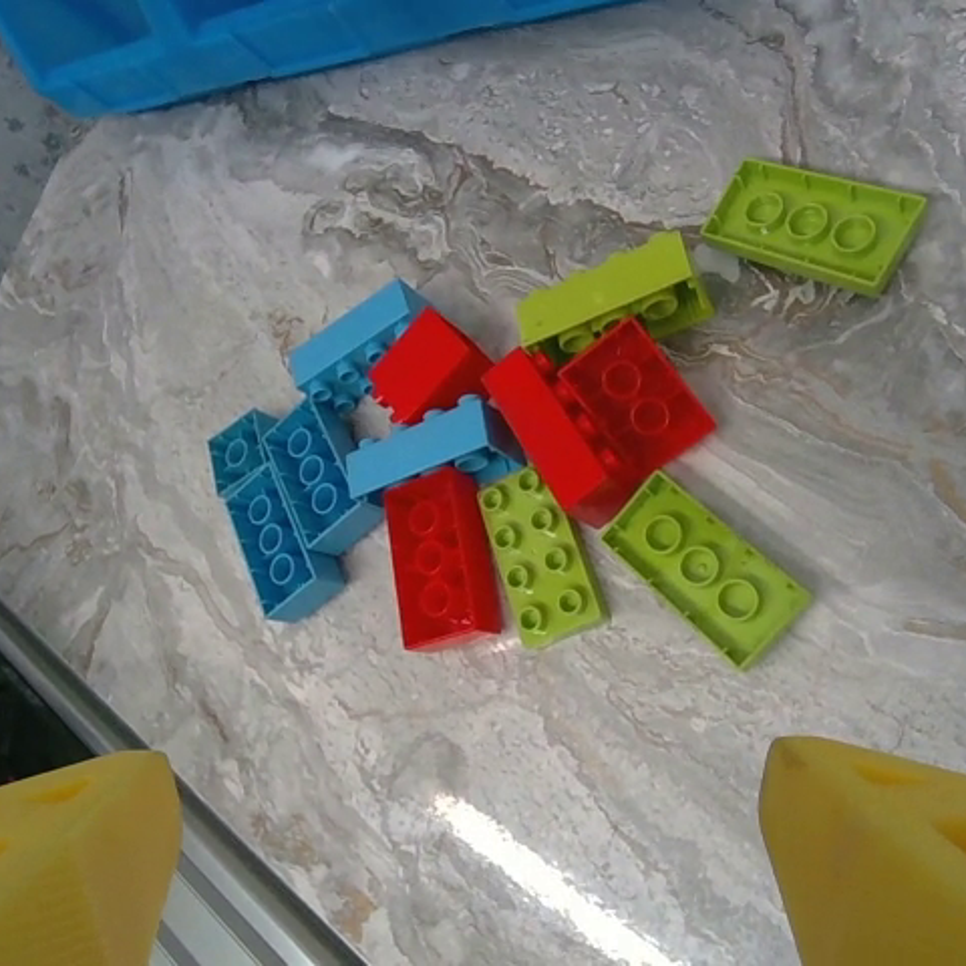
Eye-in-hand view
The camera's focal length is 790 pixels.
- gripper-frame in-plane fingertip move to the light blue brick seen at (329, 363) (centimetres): 5.6 to the left, 2.4 down
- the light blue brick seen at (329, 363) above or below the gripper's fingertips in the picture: above
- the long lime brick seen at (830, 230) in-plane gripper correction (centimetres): 12.2 to the right, 3.8 up
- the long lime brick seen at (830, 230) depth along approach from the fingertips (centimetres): 19.8
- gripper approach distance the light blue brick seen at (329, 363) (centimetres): 25.6
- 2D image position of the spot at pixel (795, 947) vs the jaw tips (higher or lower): lower
